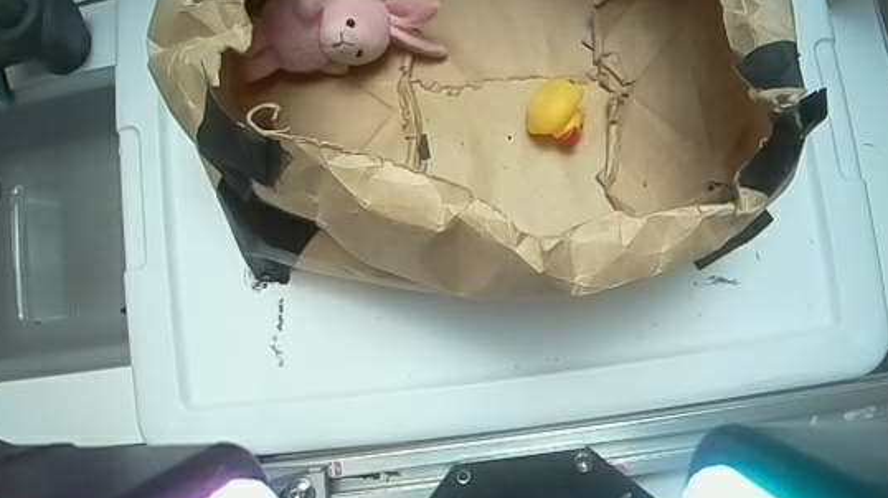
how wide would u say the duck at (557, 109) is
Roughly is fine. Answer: 3 centimeters
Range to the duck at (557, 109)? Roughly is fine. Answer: I'd estimate 28 centimeters.
